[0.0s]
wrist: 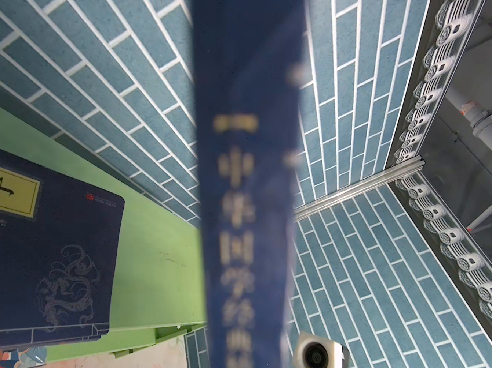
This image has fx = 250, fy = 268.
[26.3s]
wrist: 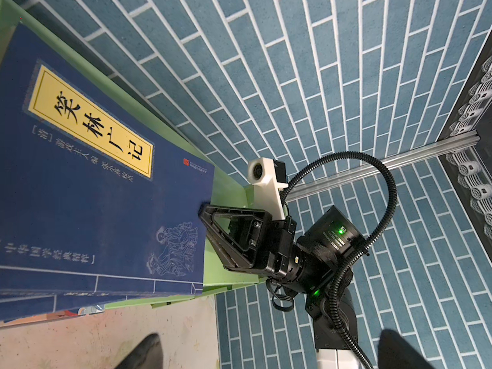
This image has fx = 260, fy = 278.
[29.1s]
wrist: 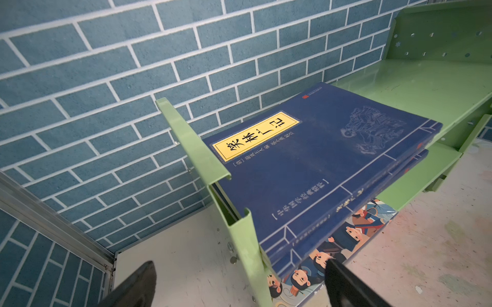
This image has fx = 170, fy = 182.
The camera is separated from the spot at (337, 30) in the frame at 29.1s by 46.4 cm.
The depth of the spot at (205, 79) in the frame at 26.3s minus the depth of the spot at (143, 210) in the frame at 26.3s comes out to 28.9 cm.
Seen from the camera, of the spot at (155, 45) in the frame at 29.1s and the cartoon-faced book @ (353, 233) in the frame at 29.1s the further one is the spot at (155, 45) in the frame at 29.1s.
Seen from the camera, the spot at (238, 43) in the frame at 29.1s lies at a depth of 37.6 cm.
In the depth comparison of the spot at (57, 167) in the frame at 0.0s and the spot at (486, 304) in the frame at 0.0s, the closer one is the spot at (57, 167) in the frame at 0.0s.
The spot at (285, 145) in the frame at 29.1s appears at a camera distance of 16.5 cm.
